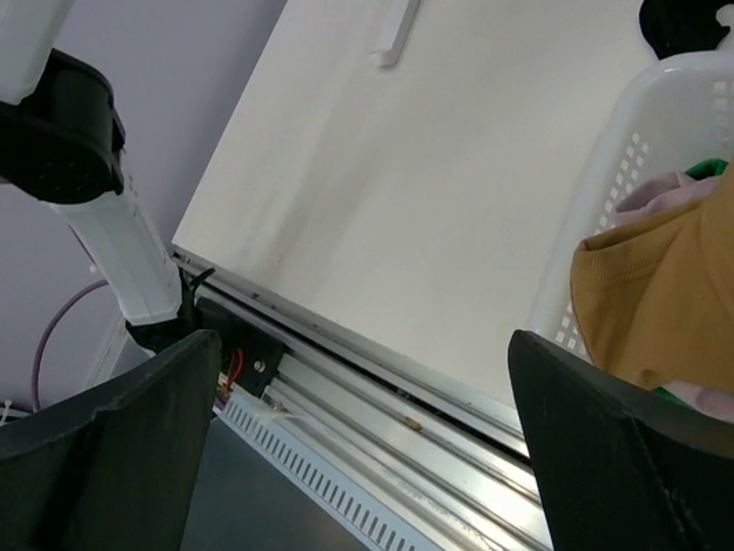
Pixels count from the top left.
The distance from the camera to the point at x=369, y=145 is 26 in.
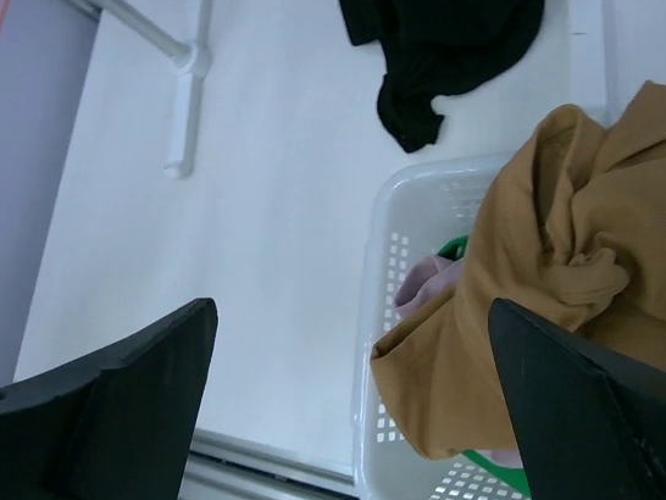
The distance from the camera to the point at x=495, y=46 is 18 in.
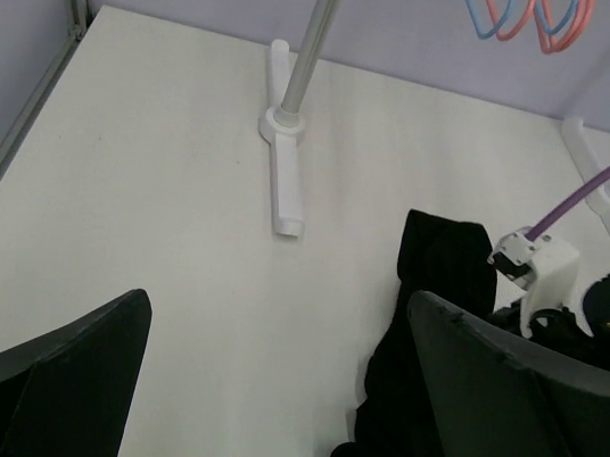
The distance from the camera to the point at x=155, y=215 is 19 in.
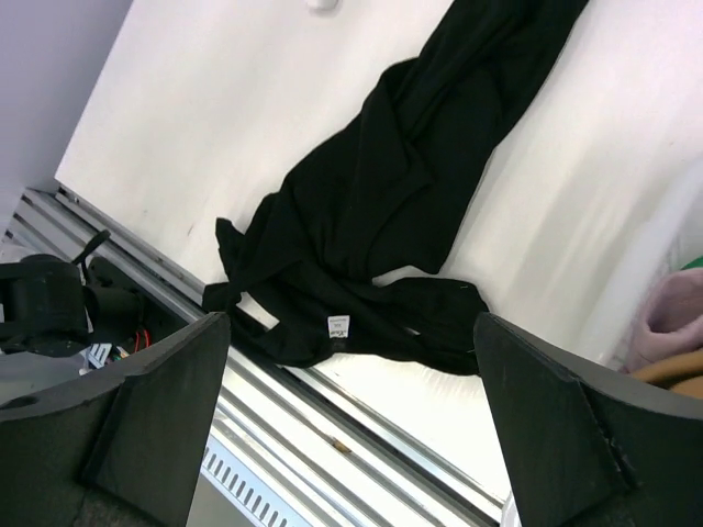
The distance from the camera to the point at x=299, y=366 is 16 in.
